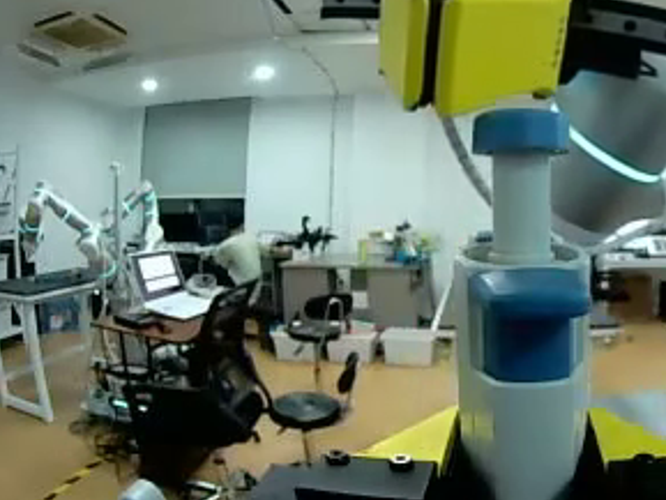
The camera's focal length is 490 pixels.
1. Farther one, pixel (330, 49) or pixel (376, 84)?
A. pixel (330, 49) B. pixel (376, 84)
B
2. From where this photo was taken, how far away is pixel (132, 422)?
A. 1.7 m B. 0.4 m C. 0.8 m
A
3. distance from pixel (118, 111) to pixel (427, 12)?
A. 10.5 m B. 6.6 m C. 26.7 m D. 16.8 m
B
